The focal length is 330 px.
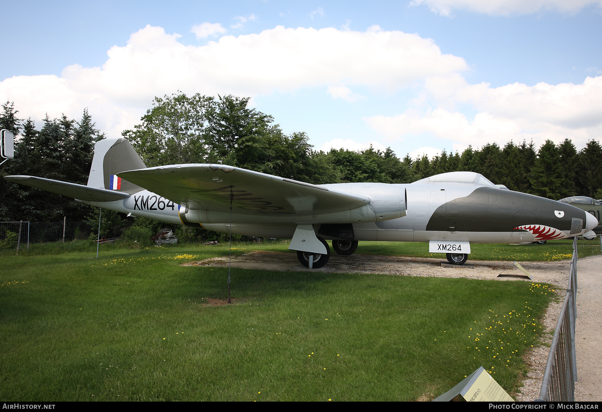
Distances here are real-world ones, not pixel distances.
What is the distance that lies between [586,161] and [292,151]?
37350 mm

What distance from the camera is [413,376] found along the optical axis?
349 cm

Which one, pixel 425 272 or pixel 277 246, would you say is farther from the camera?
pixel 277 246

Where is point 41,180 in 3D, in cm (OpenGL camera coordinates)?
(-631, 63, -800)

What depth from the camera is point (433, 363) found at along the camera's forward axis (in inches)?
149

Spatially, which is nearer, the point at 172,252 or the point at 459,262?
the point at 459,262

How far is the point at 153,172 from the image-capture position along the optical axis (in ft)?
17.7

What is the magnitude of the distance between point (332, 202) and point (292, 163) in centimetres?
1438

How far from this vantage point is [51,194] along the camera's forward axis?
821 inches

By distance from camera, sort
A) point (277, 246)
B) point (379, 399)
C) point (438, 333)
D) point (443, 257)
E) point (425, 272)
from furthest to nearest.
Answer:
point (277, 246), point (443, 257), point (425, 272), point (438, 333), point (379, 399)

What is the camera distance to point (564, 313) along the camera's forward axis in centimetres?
266

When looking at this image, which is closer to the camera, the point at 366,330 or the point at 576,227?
the point at 366,330

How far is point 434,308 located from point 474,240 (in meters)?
5.13

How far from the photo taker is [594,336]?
467 centimetres

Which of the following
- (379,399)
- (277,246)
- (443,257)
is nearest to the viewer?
(379,399)

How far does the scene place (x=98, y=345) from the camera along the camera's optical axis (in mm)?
4375

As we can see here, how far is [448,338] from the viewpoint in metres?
4.42

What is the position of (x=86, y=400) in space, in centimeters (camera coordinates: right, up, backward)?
(-203, -184, -312)

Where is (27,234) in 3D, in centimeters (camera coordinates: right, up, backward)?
(-1176, -122, -1416)

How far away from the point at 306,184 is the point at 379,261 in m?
5.63

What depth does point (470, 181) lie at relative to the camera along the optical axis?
10.4 meters

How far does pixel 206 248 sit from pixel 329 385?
13110 mm

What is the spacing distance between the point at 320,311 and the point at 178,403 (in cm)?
308
